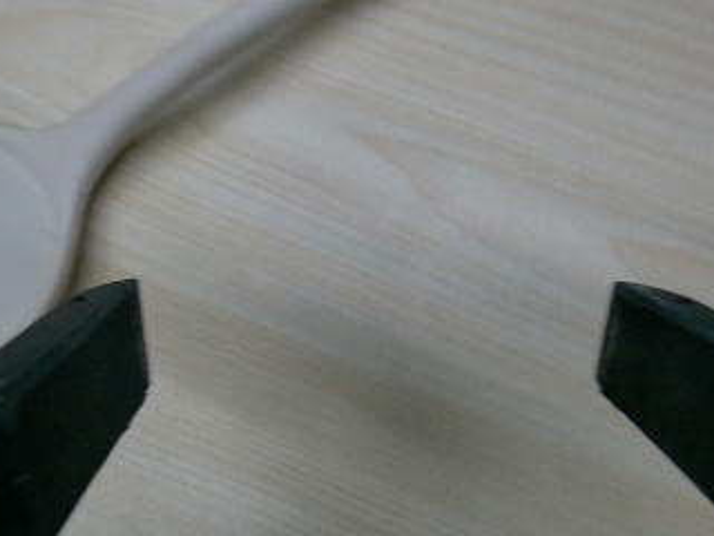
Operator: What is the distance between the camera and the surface at (277,492)?
Robot: 13.5 centimetres, roughly.
Operator: Compute the depth of the surface at (708,103) in camera coordinates.
Robot: It's about 17.0 centimetres away.
Operator: How far away from the viewer does the surface at (373,322) sit?
Robot: I'd say 14.7 centimetres.
Operator: Let me know the depth of the surface at (469,295).
Robot: I'd say 15.0 centimetres.
Operator: camera to the surface at (451,441) distance pls
Robot: It's roughly 14.0 centimetres from the lens.
Operator: How far from the camera would you say the surface at (668,175) is?
Robot: It's 16.3 centimetres away.
Operator: distance the surface at (277,492) and the surface at (469,295)
Robot: That's roughly 8.0 centimetres.
Operator: I'd like the distance from the camera to the surface at (420,454).
Robot: Its depth is about 13.9 centimetres.
